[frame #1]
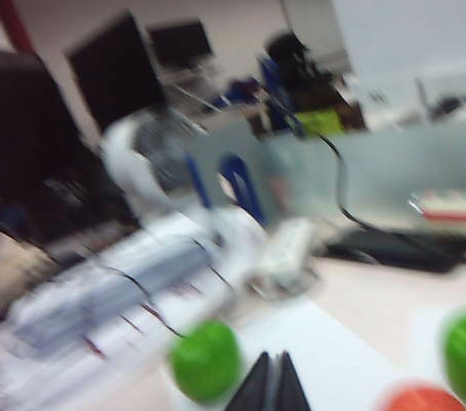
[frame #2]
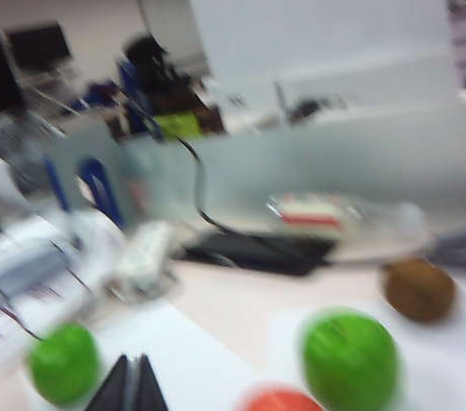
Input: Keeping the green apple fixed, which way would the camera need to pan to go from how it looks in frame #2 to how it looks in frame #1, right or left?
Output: left
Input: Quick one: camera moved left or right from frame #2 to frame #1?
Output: left
